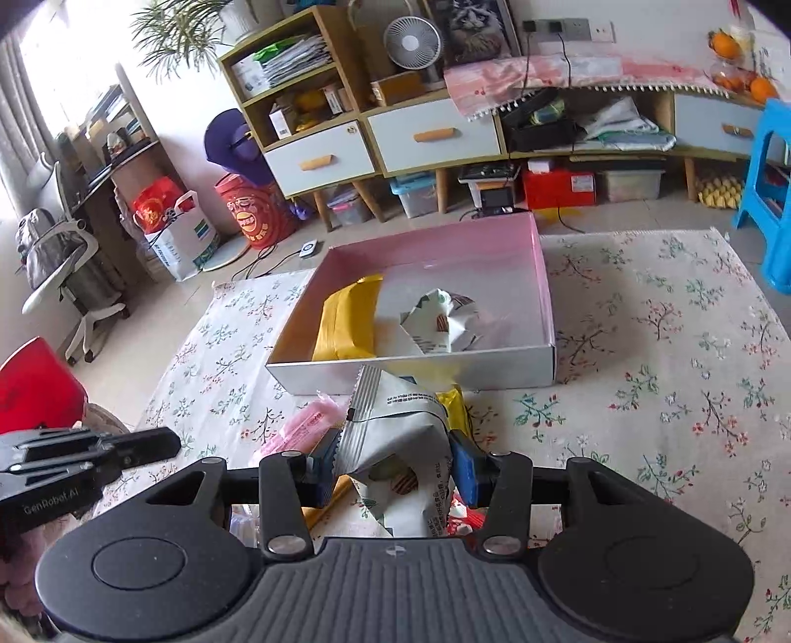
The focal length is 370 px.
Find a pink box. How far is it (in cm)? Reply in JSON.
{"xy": [490, 259], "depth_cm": 39.5}
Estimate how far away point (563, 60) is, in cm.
70.1
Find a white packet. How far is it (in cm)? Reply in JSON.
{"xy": [394, 449], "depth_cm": 12.0}
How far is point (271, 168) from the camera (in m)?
1.11
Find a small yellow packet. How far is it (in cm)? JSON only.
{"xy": [347, 315], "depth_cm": 33.4}
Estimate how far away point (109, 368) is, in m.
1.33
